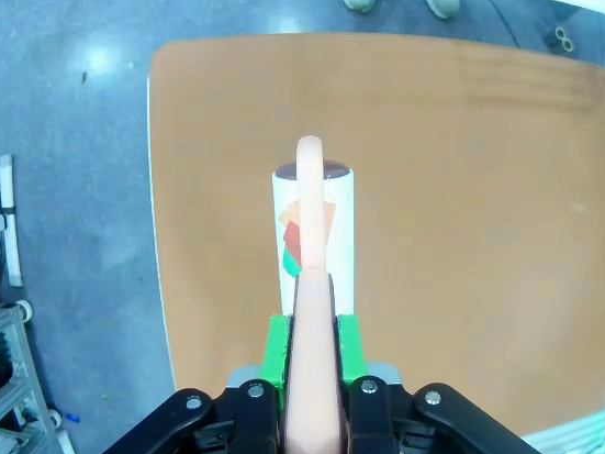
Question: i need the depth for the lint roller at column 315, row 239
Answer: 173 mm, roughly.

Question: Need to know the nearer one: the spot at pixel column 415, row 113 or the spot at pixel column 30, row 416.
Answer: The spot at pixel column 415, row 113, I think.

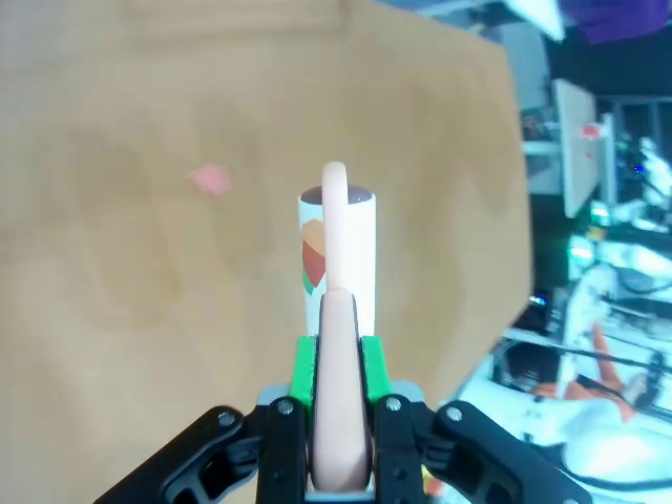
Question: i need the depth for the spot at pixel column 122, row 258
Answer: 242 mm, roughly.

Question: Need to know the nearer one: the small pink scrap at column 211, row 182 or the spot at pixel column 165, row 101.
Answer: The spot at pixel column 165, row 101, I think.

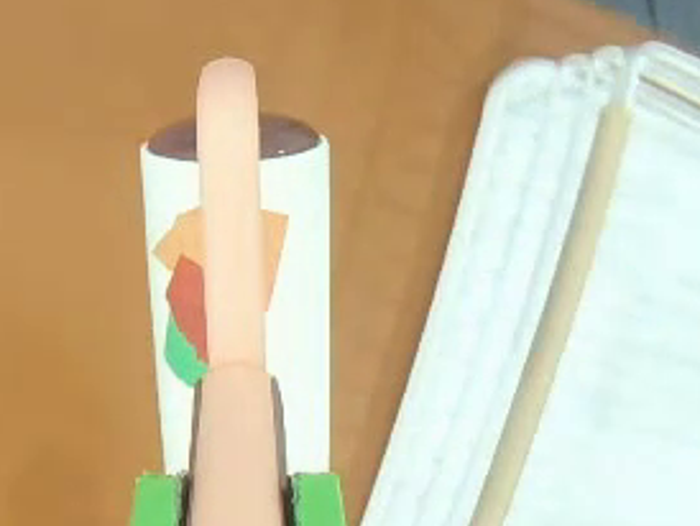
Question: i need the depth for the lint roller at column 233, row 287
Answer: 167 mm, roughly.

